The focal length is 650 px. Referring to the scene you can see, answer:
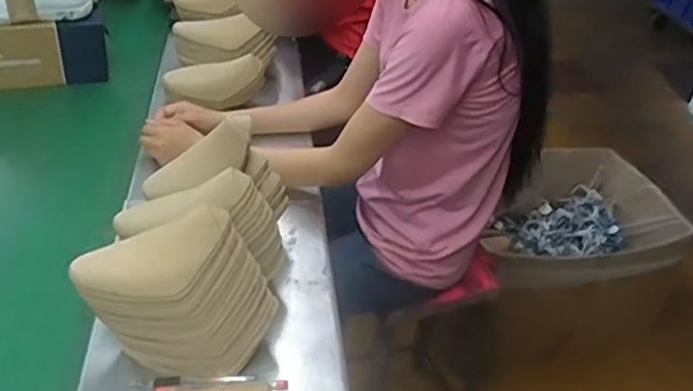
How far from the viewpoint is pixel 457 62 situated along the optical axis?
86.3cm

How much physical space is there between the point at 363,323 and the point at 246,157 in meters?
0.450

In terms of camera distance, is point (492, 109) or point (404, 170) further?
point (404, 170)

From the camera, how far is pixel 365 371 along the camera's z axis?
1.197 meters

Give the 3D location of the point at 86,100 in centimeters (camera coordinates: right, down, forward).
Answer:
(-51.4, -18.9, 130.4)

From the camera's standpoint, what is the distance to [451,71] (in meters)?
0.870

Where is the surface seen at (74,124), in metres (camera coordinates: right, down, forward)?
(-0.536, -0.140, 1.301)

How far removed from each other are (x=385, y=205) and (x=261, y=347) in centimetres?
39.6

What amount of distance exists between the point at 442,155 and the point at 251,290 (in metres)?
0.394

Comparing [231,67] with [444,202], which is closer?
[444,202]

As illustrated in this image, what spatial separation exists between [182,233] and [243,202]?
0.418 feet

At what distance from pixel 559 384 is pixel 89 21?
137.4 centimetres

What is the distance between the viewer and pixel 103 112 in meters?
1.321

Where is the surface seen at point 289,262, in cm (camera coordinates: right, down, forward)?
(-7.6, 9.1, 88.3)

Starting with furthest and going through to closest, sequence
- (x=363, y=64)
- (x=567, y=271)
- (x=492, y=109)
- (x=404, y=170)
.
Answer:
(x=567, y=271)
(x=363, y=64)
(x=404, y=170)
(x=492, y=109)

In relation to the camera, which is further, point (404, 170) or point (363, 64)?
point (363, 64)

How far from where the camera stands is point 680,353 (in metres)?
1.651

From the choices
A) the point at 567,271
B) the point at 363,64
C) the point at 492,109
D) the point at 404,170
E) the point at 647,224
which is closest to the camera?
the point at 492,109

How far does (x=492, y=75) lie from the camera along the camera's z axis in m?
0.897

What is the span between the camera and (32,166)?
1274mm

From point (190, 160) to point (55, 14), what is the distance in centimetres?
59.5

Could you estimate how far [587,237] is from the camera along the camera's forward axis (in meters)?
1.844

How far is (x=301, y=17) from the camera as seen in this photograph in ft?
5.608
